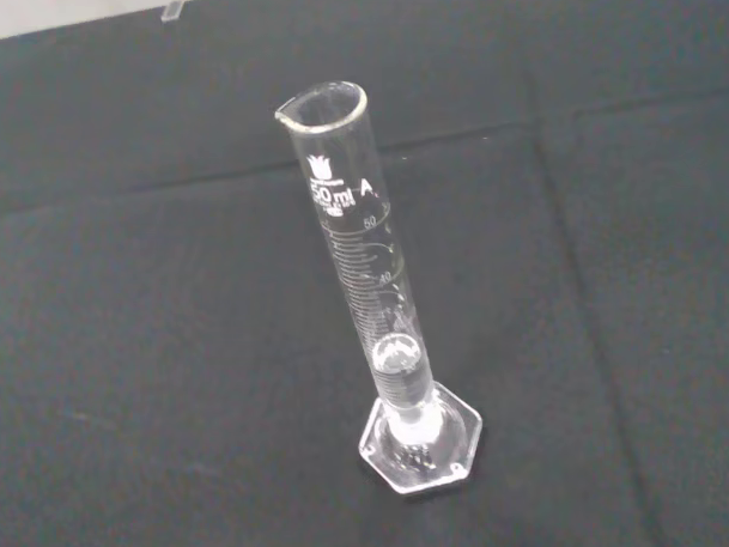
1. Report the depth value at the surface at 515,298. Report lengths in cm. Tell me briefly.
The depth of the surface at 515,298 is 42.2 centimeters.
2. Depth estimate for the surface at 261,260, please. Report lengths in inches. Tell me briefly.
Measured from the camera, the surface at 261,260 is 19.4 inches away.
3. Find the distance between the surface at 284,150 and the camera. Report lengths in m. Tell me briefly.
From the lens, the surface at 284,150 is about 0.579 meters away.
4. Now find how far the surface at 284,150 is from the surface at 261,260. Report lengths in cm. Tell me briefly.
The distance of the surface at 261,260 from the surface at 284,150 is about 12.4 centimeters.
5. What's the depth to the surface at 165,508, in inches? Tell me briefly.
The surface at 165,508 appears at a camera distance of 14.7 inches.
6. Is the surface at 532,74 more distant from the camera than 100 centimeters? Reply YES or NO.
NO
